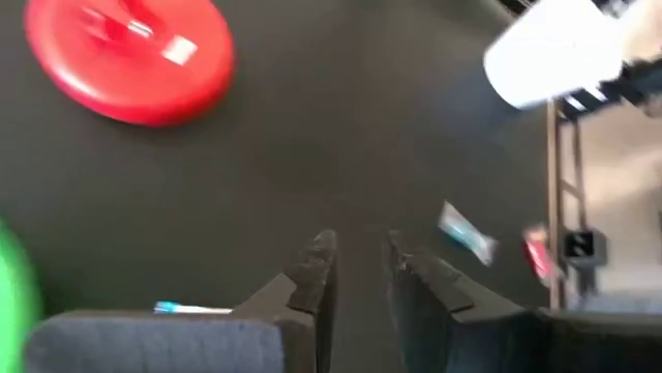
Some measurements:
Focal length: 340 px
| fingertips to the green bowl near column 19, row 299 | 129 millimetres |
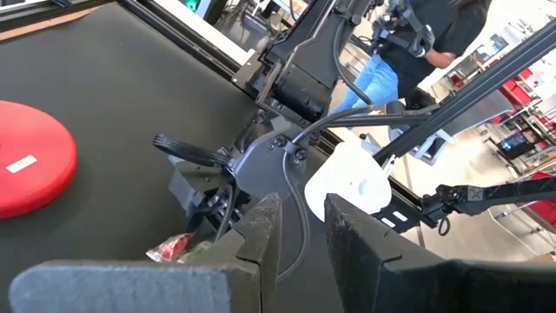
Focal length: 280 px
| fingertips to the small white tag near column 28, row 160 | 360 millimetres |
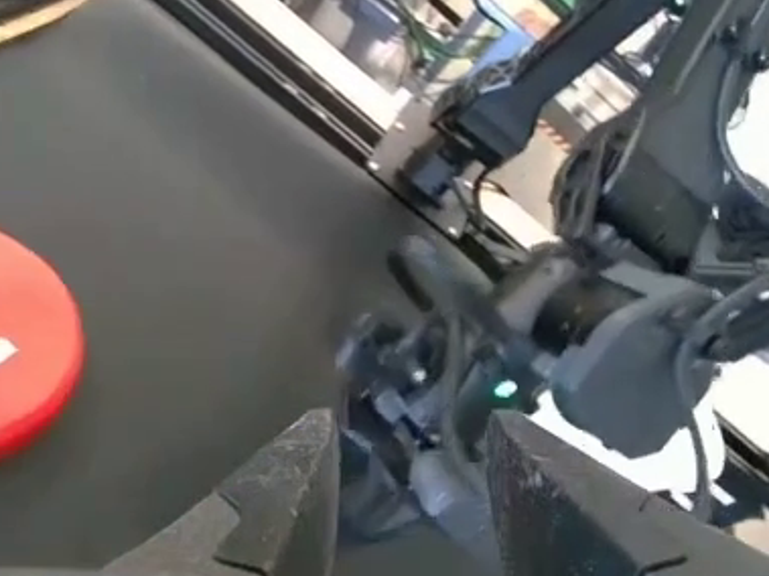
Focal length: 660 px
| fingertips to the small white tag near column 1, row 347 | 317 millimetres |
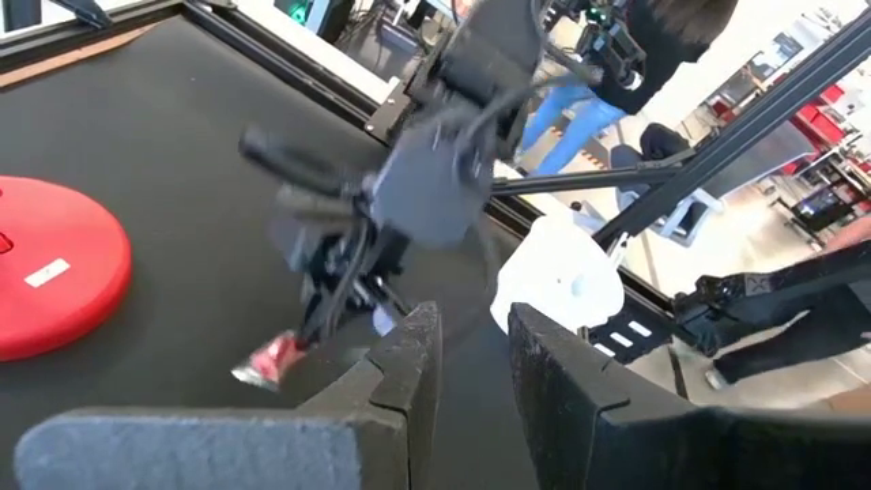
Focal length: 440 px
| fingertips to the small white tag near column 59, row 266 | 359 millimetres |
